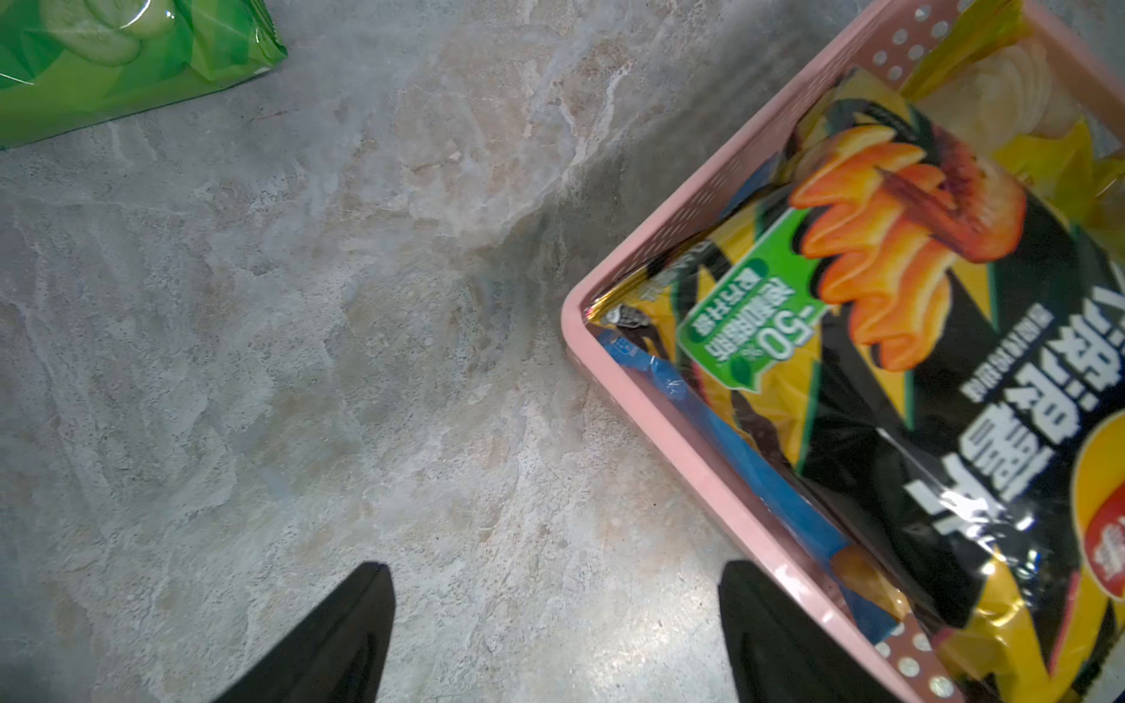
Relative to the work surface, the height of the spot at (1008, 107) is 8.6cm.
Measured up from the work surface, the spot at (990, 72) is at 8.8cm.
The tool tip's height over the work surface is 14.3cm.
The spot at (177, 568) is 0.0cm above the work surface.
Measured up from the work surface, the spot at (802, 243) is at 10.1cm.
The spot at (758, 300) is 9.4cm above the work surface.
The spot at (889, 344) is 11.1cm above the work surface.
